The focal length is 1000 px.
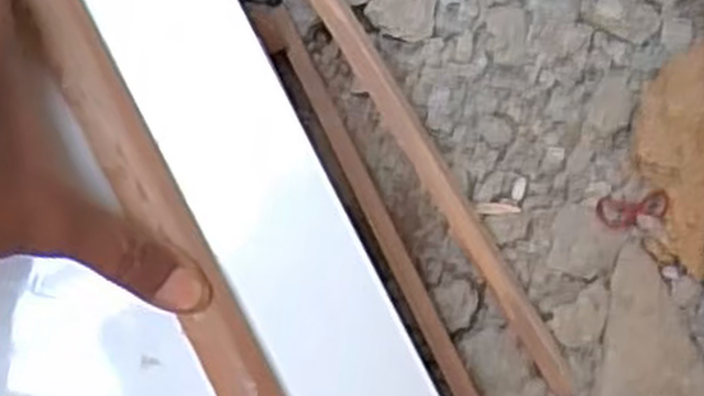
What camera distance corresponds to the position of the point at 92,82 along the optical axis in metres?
0.353

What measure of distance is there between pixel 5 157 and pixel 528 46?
0.254 m

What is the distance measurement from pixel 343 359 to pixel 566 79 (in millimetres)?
177

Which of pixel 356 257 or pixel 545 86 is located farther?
pixel 545 86

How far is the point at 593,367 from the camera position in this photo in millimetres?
448

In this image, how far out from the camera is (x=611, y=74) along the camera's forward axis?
0.451 metres

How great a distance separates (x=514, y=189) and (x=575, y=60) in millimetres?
66

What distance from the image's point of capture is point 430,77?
469mm

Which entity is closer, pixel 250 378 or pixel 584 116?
pixel 250 378

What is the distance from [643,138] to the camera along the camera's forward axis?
17.30 inches

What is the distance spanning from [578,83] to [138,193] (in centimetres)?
21.5

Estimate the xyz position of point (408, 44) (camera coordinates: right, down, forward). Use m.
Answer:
(0.027, -0.073, 0.471)

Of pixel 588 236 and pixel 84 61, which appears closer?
pixel 84 61

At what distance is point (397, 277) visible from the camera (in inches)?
16.89

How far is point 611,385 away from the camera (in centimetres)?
43.9

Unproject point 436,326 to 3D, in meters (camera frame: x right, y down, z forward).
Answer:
(0.036, 0.055, 0.425)

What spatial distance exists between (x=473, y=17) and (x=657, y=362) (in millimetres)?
178

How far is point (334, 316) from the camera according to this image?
1.214 feet

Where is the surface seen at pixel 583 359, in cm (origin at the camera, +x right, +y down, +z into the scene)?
(10.5, 7.3, 44.7)

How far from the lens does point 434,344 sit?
424 millimetres

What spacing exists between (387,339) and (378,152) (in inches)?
4.84
